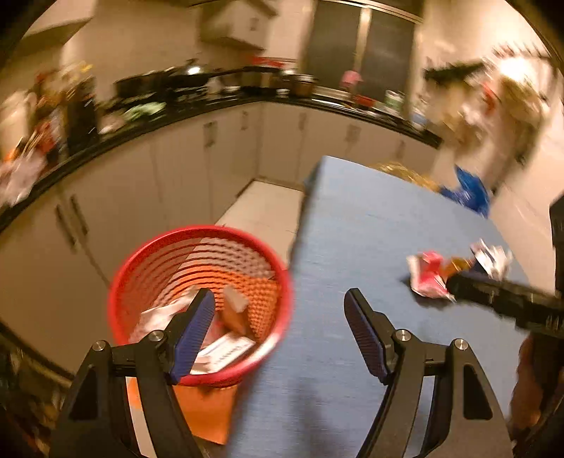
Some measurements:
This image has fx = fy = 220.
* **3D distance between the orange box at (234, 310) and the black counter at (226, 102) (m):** 1.127
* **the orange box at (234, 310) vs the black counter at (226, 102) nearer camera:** orange box
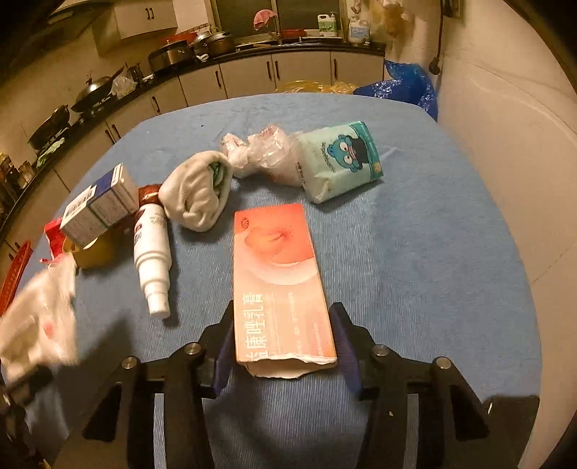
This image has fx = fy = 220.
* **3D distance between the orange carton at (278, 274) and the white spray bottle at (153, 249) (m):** 0.088
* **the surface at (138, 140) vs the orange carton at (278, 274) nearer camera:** orange carton at (278, 274)
